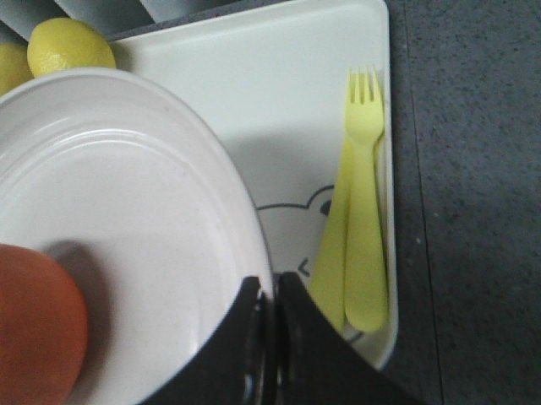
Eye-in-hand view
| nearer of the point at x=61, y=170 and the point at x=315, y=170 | the point at x=61, y=170 |
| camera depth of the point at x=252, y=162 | 292 millimetres |
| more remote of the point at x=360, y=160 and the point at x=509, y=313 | the point at x=360, y=160 |
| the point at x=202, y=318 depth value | 143 millimetres |
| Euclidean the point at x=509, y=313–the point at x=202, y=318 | 150 millimetres |
